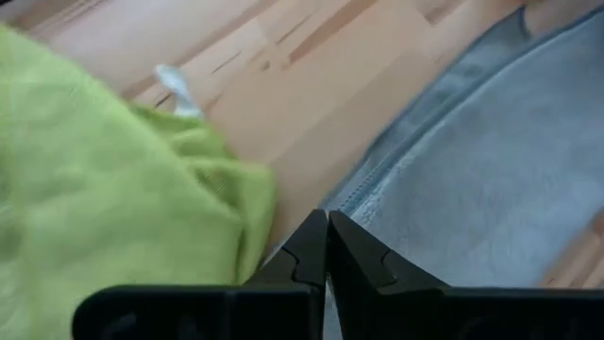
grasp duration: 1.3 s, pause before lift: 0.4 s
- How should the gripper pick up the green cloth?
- Pinch a raised fold or edge of it gently and lift slowly so it doesn't slip.
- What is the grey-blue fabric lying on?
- It is lying on a wooden surface.
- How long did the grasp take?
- The grasp took 1.3 s.
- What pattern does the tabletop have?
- It has a wood grain pattern made of light and darker strips.
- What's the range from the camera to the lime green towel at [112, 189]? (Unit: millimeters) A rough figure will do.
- 157 millimetres
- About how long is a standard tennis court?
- About 23.8 metres
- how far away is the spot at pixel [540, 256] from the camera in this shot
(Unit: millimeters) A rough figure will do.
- 224 millimetres
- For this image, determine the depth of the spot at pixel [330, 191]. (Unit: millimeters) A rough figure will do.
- 206 millimetres
